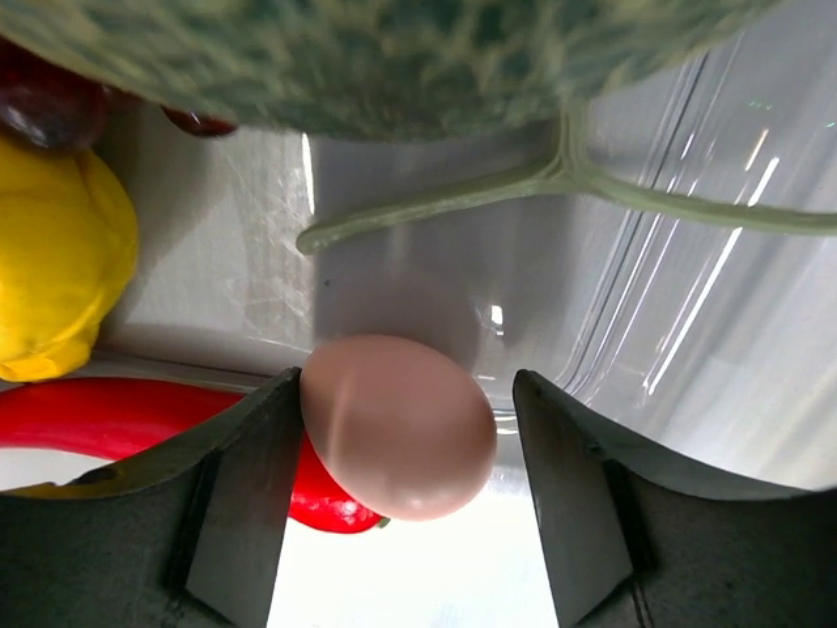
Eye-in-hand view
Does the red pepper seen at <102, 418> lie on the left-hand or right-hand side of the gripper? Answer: left
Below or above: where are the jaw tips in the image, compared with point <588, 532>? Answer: above
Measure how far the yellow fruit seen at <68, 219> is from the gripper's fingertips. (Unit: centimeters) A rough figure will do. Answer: 9 centimeters
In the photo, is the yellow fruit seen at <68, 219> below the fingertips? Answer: no
